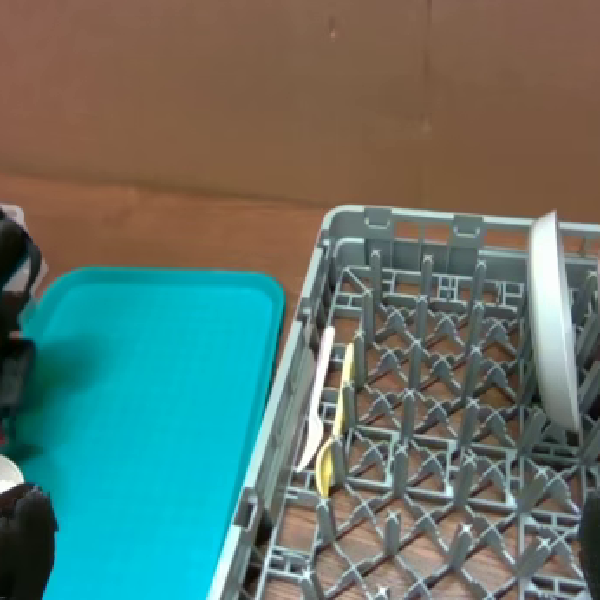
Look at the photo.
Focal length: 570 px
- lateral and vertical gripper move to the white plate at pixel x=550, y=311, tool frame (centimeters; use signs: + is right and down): [16.1, 9.1]
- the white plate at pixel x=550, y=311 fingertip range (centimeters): 34.0
